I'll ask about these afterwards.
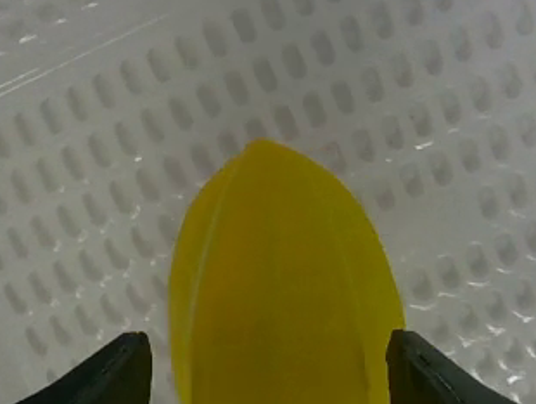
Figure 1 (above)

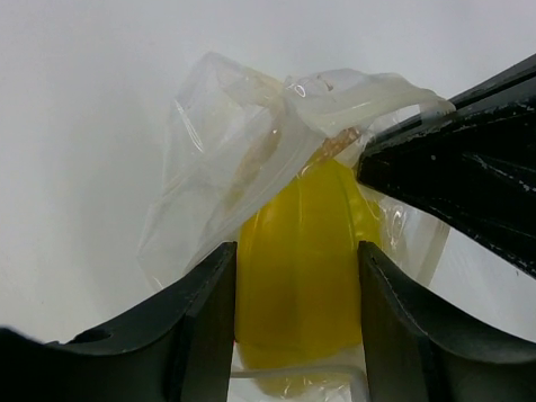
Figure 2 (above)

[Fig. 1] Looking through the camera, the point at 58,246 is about 22 cm away.
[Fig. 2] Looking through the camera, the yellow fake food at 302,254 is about 13 cm away.
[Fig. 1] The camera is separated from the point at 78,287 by 22 cm.
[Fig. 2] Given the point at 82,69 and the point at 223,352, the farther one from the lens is the point at 82,69.
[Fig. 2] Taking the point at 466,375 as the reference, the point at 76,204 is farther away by 22 cm.
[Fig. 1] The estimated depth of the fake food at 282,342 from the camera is 17 cm.
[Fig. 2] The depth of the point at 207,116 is 30 cm.
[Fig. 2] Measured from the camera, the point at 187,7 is 33 cm away.
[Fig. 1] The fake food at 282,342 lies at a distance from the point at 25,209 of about 10 cm.
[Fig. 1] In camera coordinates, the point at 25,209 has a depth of 22 cm.
